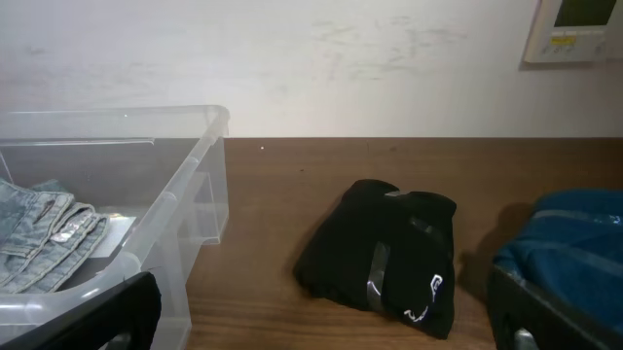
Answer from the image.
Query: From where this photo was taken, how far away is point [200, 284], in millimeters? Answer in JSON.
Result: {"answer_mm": 316}
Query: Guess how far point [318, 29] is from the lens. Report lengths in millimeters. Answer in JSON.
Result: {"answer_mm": 538}
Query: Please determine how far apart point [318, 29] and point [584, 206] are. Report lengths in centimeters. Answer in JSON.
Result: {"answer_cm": 44.3}
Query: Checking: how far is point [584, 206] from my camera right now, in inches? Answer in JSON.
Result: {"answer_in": 12.5}
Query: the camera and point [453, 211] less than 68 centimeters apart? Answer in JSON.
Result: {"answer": true}
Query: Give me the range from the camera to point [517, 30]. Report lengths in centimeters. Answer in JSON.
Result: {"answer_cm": 53.0}
